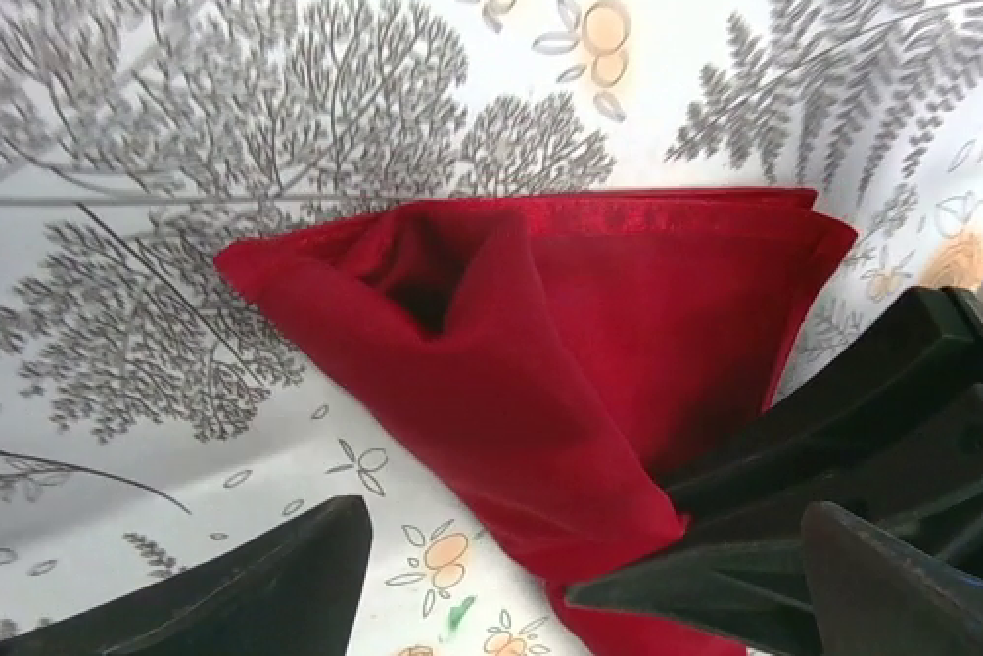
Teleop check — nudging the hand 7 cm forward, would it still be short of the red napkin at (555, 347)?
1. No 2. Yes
1.
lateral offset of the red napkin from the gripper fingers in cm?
Left 0.6 cm.
